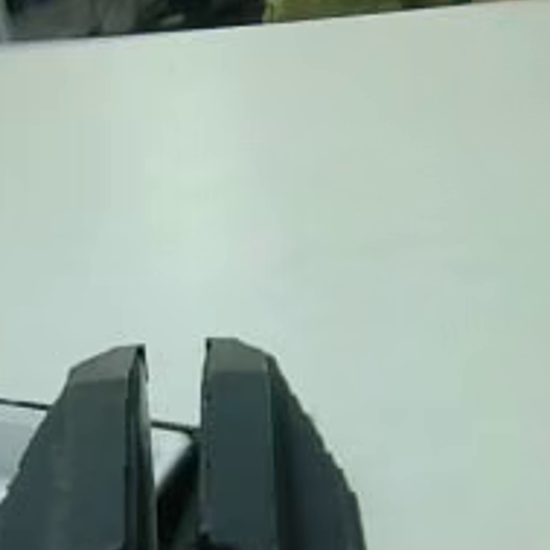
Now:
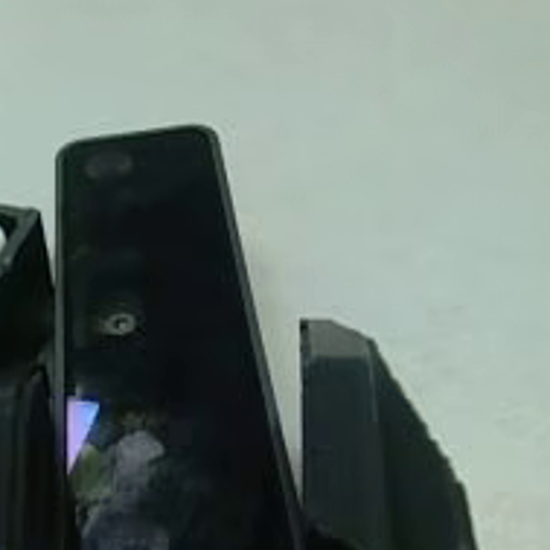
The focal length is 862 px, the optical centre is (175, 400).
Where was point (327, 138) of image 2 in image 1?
[394, 388]
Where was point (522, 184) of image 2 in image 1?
[515, 417]
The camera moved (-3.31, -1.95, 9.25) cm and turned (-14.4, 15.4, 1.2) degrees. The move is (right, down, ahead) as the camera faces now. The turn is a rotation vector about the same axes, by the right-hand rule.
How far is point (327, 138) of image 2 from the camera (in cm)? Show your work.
Match in image 1: (394, 388)
Lens distortion: small
Without the rotation = (394, 388) rotated by (14.4, -15.4, -1.2) degrees = (157, 166)
Parallax in x = 157 − 327 = -170 px
Pixels from centre = 157 − 175 = -18 px
Depth = (focal length × move right − pixels from centre × move ahead) / parallax = (862 × (-3.31) − (-18) × 9.25) / (-170) = (-2853.22 − (-166.5)) / (-170) = -2686.72 / (-170) = 15.8 cm
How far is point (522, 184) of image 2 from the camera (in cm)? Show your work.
Match in image 1: (515, 417)
Lens distortion: small
Without the rotation = (515, 417) rotated by (14.4, -15.4, -1.2) degrees = (270, 197)
Parallax in x = 270 − 522 = -252 px
Pixels from centre = 270 − 175 = 95 px
Depth = (focal length × move right − pixels from centre × move ahead) / parallax = (862 × (-3.31) − 95 × 9.25) / (-252) = (-2853.22 − 878.75) / (-252) = -3731.97 / (-252) = 14.8 cm
